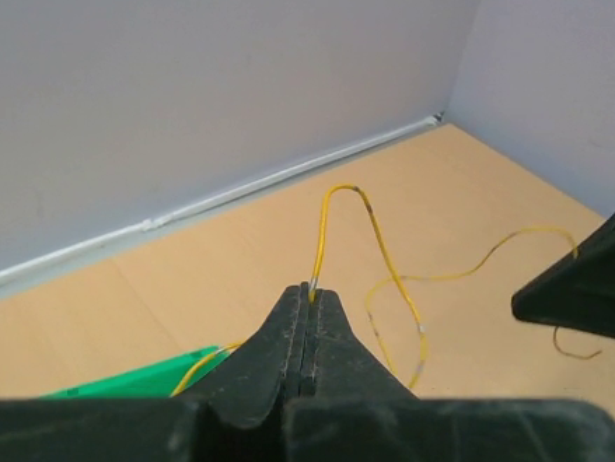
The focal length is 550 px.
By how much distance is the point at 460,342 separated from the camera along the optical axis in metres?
0.562

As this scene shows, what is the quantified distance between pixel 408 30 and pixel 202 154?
13.34 inches

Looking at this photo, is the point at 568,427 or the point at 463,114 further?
the point at 463,114

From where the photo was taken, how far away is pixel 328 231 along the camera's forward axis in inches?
26.42

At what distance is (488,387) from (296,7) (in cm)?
44.9

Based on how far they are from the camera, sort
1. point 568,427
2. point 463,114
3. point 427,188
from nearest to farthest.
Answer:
point 568,427
point 427,188
point 463,114

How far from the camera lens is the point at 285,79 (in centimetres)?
66.1

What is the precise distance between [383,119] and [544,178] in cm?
27.0

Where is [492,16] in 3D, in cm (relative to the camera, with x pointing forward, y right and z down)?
(81.3, 27.9, -32.4)

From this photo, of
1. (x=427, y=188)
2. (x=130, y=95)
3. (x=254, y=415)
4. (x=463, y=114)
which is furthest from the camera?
(x=463, y=114)

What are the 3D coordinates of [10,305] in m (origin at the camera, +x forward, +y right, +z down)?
(0.535, -0.284, 0.072)

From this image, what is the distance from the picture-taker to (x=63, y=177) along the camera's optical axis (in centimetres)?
55.2

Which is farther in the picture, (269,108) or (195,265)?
(269,108)

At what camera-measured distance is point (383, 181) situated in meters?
0.765

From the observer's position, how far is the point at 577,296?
0.281 metres

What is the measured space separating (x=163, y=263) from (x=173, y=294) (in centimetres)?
4.7

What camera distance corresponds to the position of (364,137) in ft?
2.750

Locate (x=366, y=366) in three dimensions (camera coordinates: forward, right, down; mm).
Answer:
(90, 10, 22)

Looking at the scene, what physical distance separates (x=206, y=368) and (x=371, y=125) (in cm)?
51.8

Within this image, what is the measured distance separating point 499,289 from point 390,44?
0.362 m

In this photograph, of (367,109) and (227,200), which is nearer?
(227,200)

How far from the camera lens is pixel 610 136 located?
742 millimetres

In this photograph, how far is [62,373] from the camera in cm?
48.8
